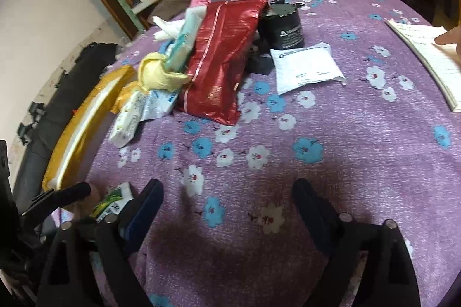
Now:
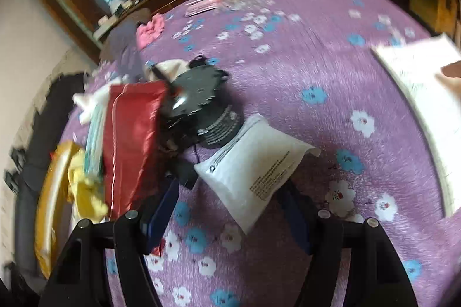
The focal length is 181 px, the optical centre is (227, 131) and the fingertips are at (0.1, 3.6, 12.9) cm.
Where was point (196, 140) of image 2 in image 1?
[274, 44]
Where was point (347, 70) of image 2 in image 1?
[370, 27]
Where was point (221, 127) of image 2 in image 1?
[294, 35]
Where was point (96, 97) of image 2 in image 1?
[190, 10]
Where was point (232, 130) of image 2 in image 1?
[299, 42]
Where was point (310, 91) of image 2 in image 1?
[346, 34]
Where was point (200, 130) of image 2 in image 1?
[282, 31]
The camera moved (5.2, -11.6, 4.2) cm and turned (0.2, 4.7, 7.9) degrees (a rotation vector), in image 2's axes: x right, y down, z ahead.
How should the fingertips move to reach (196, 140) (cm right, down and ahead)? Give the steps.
In image 1: (274, 44)
Lens distortion: too large to triangulate
Depth ≈ 16.0 cm
Right of the camera = (x − centre x) × depth ÷ focal length = (196 − 227) × 16.0 ÷ 181 = -2.7 cm
Down from the camera = (y − centre y) × depth ÷ focal length = (140 − 131) × 16.0 ÷ 181 = 0.8 cm
From the fingertips = (right, down, depth) − fingertips = (-2.7, 0.8, 16.0) − (0.1, 3.6, 12.9) = (-2.8, -2.8, 3.1) cm
Is that point where the fingertips would close? no
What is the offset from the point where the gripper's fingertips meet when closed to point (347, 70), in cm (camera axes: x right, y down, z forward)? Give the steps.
In image 1: (370, 27)
Lens distortion: too large to triangulate
Depth ≈ 14.5 cm
Right of the camera ≈ 12.1 cm
Down from the camera ≈ -6.2 cm
From the fingertips = (right, down, depth) − fingertips = (12.1, -6.2, 14.5) − (0.1, 3.6, 12.9) = (12.0, -9.8, 1.6) cm
Is that point where the fingertips would close? no
